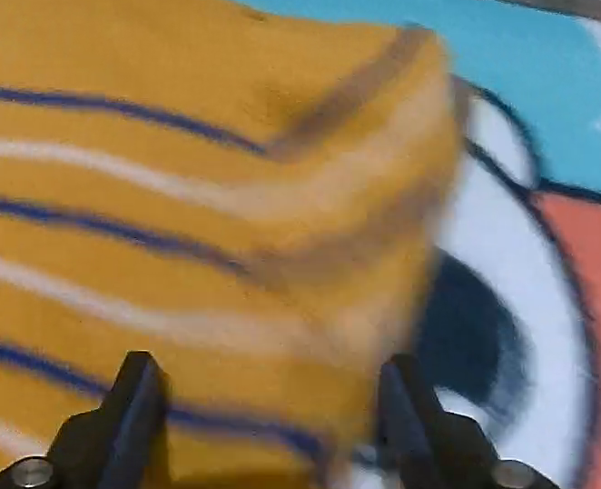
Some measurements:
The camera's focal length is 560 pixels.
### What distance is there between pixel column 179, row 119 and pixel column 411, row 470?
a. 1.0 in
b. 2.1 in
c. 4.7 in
c.

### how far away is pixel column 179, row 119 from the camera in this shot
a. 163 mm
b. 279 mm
a.

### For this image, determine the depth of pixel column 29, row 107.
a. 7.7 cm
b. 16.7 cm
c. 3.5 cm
b.

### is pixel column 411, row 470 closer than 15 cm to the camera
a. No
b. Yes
b.

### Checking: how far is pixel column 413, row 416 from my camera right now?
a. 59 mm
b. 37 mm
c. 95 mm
c.

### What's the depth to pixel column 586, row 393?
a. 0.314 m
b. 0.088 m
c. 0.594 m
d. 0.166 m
d.

